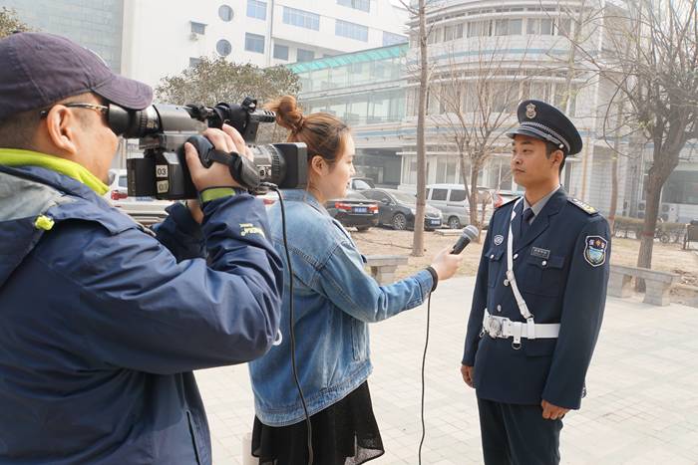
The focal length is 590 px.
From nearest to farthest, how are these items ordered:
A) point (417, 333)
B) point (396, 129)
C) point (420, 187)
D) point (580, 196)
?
point (417, 333) < point (420, 187) < point (580, 196) < point (396, 129)

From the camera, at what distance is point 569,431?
4.05 metres

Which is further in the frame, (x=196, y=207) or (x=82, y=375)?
(x=196, y=207)

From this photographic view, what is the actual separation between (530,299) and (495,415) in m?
0.56

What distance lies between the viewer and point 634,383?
16.8 ft

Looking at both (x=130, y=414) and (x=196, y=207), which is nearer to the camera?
(x=130, y=414)

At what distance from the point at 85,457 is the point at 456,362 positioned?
4649mm

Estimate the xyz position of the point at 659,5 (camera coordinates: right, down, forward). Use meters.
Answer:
(4.84, -3.55, 9.16)

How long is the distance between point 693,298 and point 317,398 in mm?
9656

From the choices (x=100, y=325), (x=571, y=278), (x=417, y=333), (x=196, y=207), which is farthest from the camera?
(x=417, y=333)

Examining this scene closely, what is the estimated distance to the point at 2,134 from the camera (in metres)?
1.18

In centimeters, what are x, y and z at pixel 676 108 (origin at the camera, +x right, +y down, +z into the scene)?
(522, -198, 936)

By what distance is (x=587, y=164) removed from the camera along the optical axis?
96.4 feet

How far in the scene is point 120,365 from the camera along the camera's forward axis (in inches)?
45.4

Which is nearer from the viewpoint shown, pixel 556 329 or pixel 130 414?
pixel 130 414

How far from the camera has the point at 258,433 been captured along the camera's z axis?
235 centimetres

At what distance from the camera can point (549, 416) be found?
236 centimetres

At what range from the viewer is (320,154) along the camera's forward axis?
221cm

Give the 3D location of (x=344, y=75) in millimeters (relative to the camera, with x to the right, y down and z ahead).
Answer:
(-308, -10823, 40375)

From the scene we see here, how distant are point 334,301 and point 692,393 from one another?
4.24 m

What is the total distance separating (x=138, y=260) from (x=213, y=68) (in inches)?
790

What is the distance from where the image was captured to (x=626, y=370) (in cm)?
545

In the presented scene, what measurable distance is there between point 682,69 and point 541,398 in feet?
27.0
